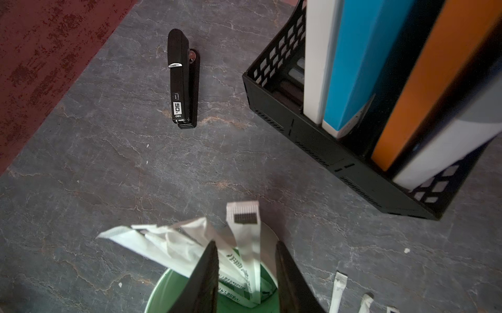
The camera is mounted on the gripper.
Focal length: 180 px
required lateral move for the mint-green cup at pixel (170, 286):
Left
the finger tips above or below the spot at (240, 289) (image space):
Above
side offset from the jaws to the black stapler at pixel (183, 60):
10.8 centimetres left
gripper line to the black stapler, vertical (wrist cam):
8.6 centimetres up
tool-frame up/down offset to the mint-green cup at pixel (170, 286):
6.2 centimetres down
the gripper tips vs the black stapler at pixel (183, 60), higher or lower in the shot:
Lower
